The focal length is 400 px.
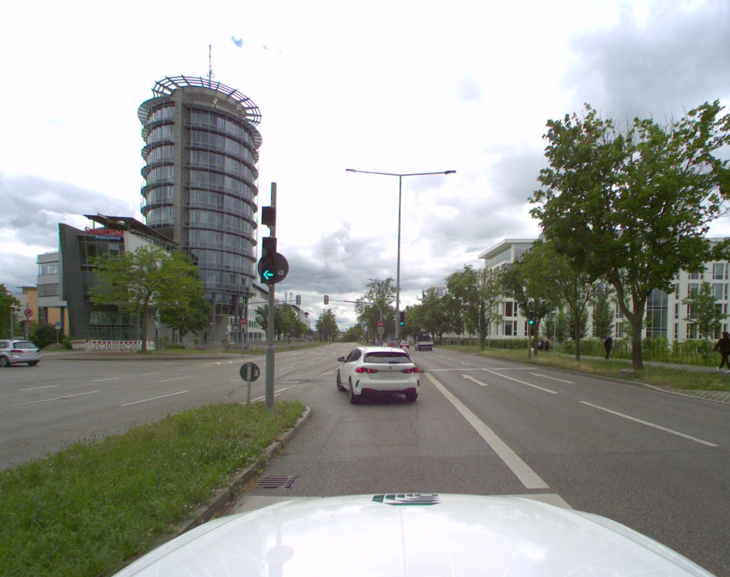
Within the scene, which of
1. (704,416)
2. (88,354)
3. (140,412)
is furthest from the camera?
(88,354)

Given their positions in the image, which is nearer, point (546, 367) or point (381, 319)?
point (546, 367)

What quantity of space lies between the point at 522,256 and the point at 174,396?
24040 millimetres

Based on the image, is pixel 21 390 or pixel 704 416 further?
pixel 21 390

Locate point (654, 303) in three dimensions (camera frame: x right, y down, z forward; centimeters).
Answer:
(4745, 227, 6216)

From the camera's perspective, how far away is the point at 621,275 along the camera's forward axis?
20.5 metres

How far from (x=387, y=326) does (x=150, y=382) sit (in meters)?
34.8

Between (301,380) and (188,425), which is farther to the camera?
(301,380)

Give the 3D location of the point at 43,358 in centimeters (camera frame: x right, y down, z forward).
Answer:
(-1938, 434, 2611)

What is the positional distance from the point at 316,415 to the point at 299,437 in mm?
2344

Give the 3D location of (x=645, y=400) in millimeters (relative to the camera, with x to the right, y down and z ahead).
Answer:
(7035, 2753, 9268)

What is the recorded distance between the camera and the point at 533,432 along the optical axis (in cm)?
661

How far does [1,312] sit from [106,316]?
82.3ft

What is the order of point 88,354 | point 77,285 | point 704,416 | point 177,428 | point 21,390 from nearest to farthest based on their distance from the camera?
point 177,428 < point 704,416 < point 21,390 < point 88,354 < point 77,285

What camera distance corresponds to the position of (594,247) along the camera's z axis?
17.7 metres

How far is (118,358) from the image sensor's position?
34.5 m

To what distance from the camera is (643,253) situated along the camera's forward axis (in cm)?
1550

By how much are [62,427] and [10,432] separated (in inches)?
30.3

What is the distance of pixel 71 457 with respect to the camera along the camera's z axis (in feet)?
16.6

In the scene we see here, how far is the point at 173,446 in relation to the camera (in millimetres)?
5052

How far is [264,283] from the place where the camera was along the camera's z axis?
776cm

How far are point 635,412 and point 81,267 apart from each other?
2429 inches

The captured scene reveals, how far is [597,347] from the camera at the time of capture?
3059 cm
